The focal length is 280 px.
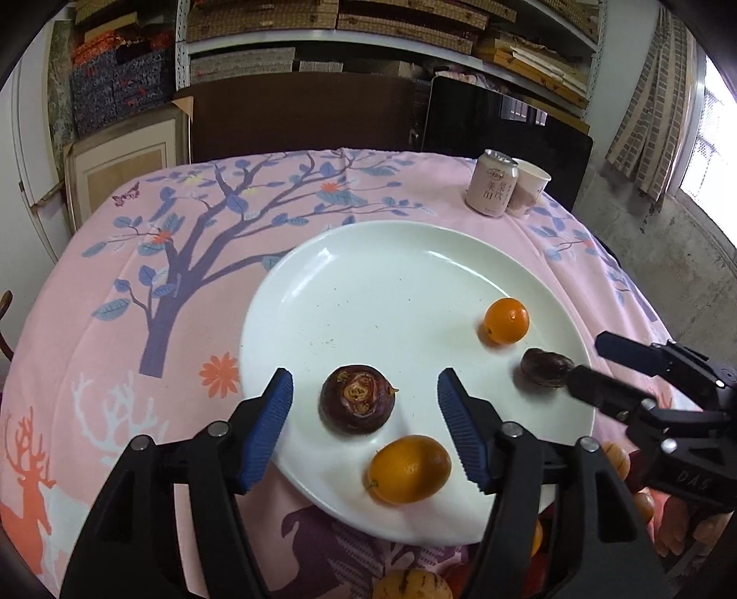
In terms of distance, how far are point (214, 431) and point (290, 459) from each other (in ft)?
0.190

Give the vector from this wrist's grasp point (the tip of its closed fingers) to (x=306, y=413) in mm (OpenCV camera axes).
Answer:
(-34, 29, 25)

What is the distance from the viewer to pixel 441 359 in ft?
0.647

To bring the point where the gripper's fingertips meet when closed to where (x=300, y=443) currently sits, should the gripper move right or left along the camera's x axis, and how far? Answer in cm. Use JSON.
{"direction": "left", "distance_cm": 3.4}

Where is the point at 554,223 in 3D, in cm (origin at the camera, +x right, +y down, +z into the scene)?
(32.6, -13.8, 39.4)

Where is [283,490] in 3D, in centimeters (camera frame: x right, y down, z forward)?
(-4.6, 10.5, 13.1)

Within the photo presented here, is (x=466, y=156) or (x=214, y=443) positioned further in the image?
(x=466, y=156)

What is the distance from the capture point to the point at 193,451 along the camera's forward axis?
61mm

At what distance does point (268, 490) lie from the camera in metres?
0.129

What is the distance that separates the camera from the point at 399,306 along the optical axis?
0.742 feet

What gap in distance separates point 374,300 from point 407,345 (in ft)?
0.152

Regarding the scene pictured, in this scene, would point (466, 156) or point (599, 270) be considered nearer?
point (599, 270)

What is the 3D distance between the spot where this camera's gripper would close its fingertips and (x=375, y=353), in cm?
6.5

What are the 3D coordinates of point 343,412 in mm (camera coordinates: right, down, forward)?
(-11, 58, 142)

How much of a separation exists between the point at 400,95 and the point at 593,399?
1.111 meters

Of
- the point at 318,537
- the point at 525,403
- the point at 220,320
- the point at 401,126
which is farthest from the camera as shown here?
the point at 401,126

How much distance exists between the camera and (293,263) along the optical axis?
0.205 m

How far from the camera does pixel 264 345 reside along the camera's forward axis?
0.163m

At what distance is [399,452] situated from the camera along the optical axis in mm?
119

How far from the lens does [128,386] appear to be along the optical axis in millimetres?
148

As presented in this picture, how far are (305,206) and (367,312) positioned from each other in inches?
7.12

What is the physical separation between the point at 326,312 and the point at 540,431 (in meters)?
0.181

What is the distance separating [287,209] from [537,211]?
1.381 ft

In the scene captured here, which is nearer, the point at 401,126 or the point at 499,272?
the point at 499,272

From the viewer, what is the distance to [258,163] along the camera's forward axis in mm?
397

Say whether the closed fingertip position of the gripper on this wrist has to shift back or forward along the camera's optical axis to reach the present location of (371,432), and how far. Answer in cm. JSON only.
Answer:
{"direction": "forward", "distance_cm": 2.4}

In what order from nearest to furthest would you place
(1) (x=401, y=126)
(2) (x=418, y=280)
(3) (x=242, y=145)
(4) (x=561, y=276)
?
(2) (x=418, y=280), (4) (x=561, y=276), (3) (x=242, y=145), (1) (x=401, y=126)
